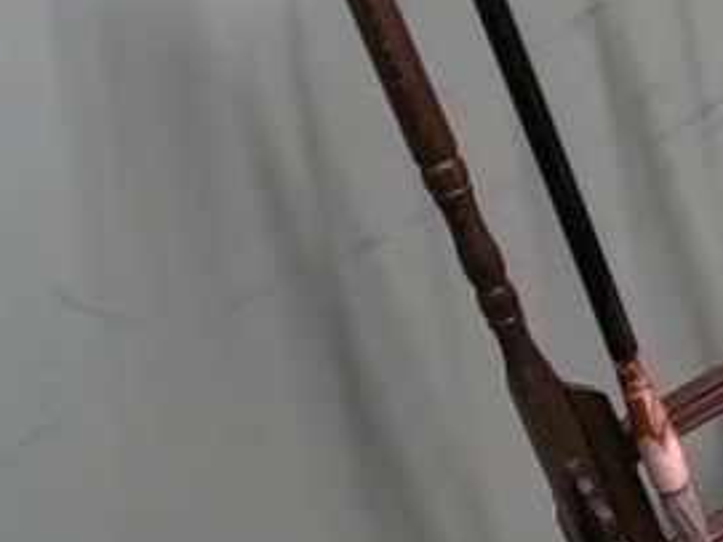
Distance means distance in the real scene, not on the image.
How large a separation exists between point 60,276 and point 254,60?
10.3 cm

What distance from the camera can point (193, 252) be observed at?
0.39m

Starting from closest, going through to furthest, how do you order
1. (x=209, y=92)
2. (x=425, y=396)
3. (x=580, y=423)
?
(x=580, y=423) < (x=209, y=92) < (x=425, y=396)

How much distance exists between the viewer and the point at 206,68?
37.9 cm

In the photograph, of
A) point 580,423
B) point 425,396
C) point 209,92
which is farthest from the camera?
point 425,396

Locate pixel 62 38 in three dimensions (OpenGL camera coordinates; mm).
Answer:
(-101, 80, -366)

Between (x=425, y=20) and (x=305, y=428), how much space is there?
0.16 m

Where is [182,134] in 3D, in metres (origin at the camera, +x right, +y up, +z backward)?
(-0.063, 0.049, -0.382)

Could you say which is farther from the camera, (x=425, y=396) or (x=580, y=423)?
(x=425, y=396)

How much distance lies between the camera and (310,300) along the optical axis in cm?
40.6

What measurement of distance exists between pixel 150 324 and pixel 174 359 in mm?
16

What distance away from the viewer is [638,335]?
0.43 meters

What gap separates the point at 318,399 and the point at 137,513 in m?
0.08

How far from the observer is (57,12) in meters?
0.36

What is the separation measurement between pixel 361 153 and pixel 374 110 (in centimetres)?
1.7

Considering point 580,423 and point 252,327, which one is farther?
point 252,327

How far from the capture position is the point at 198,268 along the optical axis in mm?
393

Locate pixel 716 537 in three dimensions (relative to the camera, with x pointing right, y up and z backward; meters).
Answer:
(0.106, -0.079, -0.307)

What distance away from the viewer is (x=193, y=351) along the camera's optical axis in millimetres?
399

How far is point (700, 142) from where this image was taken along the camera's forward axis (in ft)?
1.39

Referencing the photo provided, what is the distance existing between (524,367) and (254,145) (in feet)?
0.48

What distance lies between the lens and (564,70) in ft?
1.33
